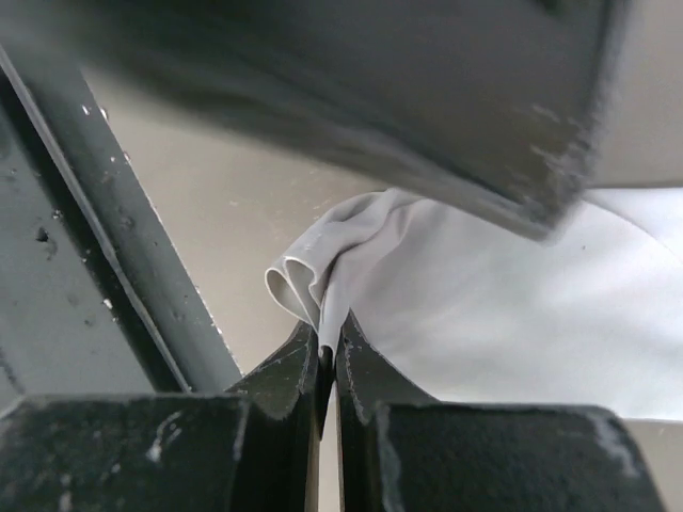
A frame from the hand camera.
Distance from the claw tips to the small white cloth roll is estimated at 2.3 inches.
